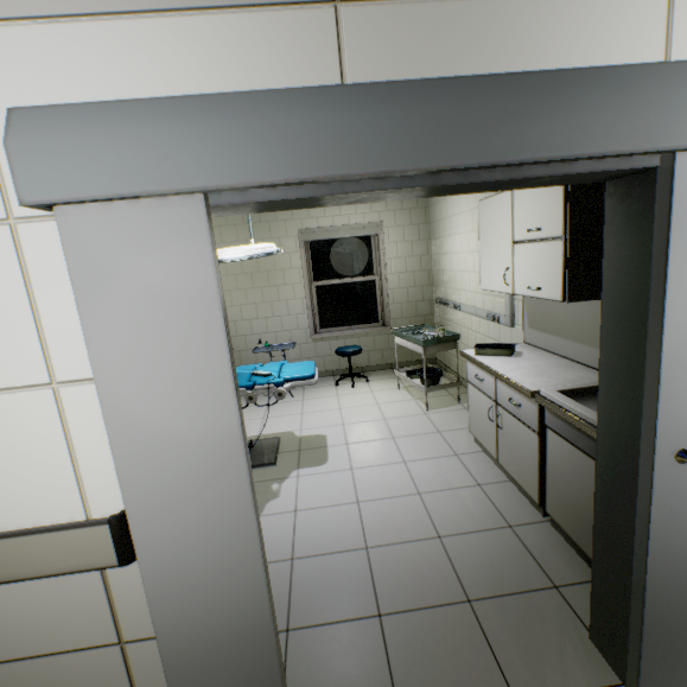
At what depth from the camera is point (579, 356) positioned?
9.49 feet

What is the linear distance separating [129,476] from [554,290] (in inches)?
98.1

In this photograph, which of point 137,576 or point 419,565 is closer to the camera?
point 137,576

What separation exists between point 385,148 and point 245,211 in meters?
0.52

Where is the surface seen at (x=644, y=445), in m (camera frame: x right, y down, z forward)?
(1.09, 0.37, 1.37)

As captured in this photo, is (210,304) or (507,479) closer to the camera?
(210,304)

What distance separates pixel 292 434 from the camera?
4.39m

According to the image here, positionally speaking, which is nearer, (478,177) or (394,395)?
(478,177)

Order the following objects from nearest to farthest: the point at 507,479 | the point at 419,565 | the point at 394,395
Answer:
the point at 419,565 < the point at 507,479 < the point at 394,395

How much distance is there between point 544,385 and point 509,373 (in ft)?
1.05

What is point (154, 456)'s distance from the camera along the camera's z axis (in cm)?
119

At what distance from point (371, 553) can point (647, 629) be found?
1.46 m

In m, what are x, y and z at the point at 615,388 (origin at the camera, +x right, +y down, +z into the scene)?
(1.07, 0.18, 1.49)

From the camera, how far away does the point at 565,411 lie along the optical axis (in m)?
2.13

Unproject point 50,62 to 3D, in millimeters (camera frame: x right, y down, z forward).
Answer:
(-798, -767, 1024)

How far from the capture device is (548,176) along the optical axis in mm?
1159

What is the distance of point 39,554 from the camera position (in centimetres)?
126

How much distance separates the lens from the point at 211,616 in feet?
4.36

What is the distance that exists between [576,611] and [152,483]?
86.5 inches

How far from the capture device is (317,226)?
19.5 ft

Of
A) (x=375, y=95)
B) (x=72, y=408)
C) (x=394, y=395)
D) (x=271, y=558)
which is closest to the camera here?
(x=375, y=95)

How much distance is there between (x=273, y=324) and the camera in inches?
245

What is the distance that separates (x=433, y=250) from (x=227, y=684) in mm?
5699
